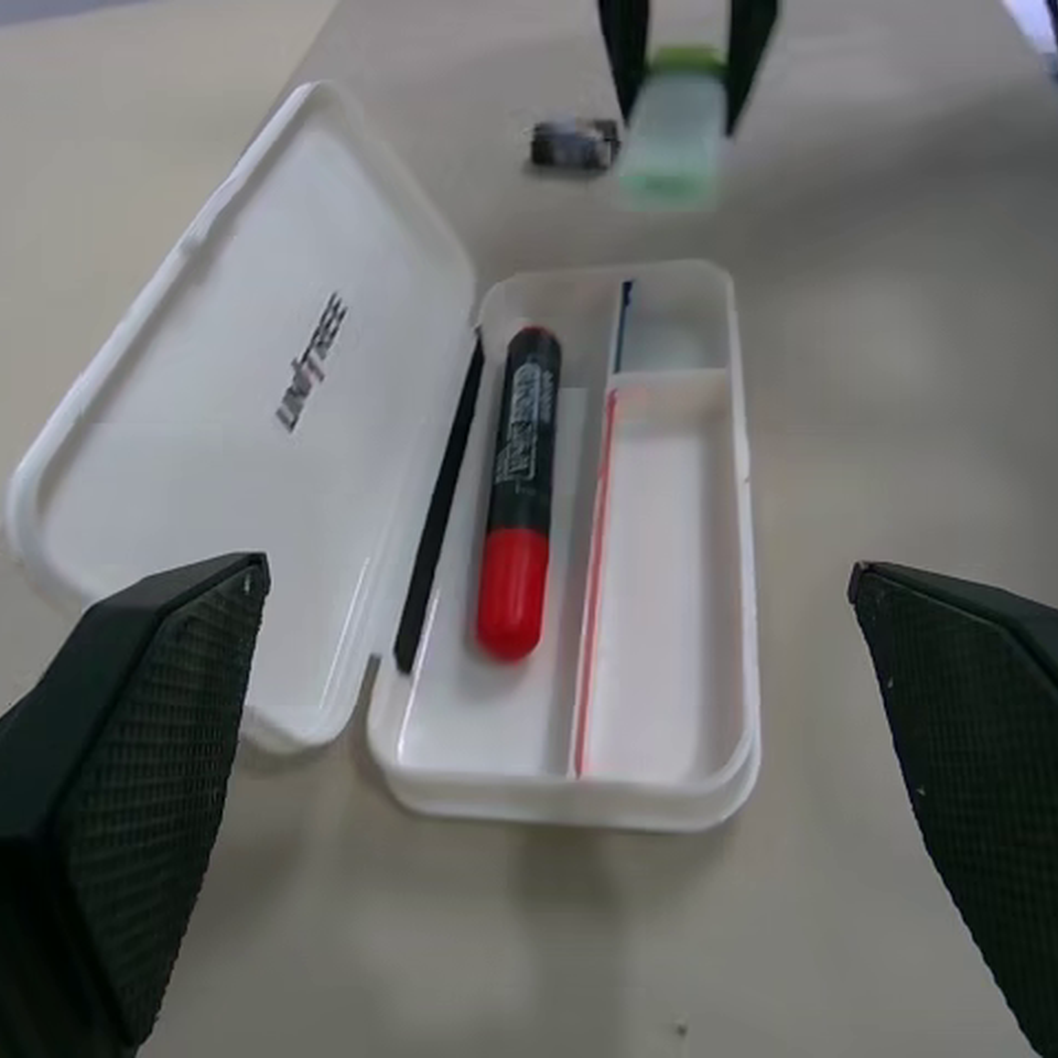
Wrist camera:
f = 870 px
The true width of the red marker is 16 millimeters.
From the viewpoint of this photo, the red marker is 236 millimeters away.
